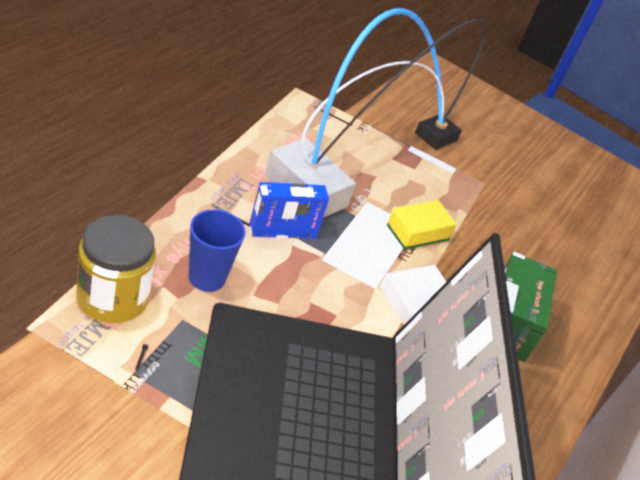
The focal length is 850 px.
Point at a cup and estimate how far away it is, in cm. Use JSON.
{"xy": [212, 259], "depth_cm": 104.2}
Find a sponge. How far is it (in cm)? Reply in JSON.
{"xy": [421, 224], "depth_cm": 123.8}
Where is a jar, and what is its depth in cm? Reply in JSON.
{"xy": [115, 269], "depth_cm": 95.6}
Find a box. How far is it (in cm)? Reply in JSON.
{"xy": [529, 300], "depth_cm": 112.2}
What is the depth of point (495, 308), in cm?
89.8
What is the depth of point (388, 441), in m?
0.984
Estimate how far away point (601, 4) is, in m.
2.344
